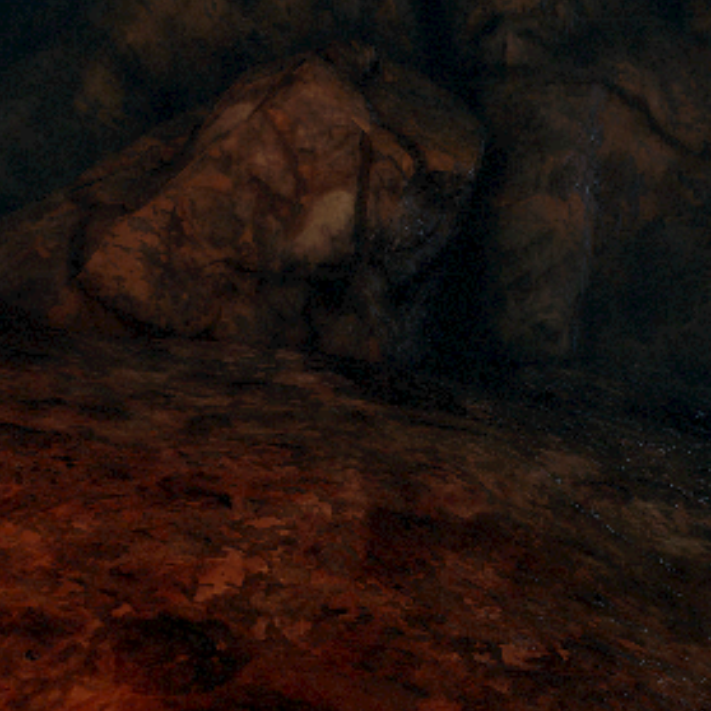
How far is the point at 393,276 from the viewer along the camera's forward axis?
151 inches

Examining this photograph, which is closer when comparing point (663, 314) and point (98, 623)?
point (98, 623)

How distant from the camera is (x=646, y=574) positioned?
2.19m

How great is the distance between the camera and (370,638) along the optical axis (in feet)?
5.28

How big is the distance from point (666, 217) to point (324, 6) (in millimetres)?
2499

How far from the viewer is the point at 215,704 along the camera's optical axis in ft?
4.59

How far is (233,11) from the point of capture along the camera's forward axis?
492cm

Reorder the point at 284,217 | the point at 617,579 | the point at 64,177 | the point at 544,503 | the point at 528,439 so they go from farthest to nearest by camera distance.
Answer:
the point at 64,177, the point at 284,217, the point at 528,439, the point at 544,503, the point at 617,579

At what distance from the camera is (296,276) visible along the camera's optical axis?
11.6 feet

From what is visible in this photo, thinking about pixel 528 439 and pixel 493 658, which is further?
pixel 528 439

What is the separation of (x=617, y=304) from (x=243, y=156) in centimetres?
261

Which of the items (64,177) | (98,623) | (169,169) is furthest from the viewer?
(64,177)

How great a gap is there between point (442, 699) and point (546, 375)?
2.76 m

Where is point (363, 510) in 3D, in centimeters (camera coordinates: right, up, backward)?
(3, -41, -213)

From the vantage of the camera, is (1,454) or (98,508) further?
(1,454)

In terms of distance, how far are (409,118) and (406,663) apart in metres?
2.89

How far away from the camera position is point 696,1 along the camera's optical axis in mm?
5259

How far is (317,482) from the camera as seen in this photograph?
226 cm

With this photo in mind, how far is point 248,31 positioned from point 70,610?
4112 millimetres

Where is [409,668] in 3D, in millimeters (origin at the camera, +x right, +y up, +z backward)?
(110, -596, -1524)

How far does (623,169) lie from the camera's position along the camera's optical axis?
5.03 m

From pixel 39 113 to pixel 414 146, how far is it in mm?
2174

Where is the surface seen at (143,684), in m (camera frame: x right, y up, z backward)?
(-0.34, -0.55, -1.41)
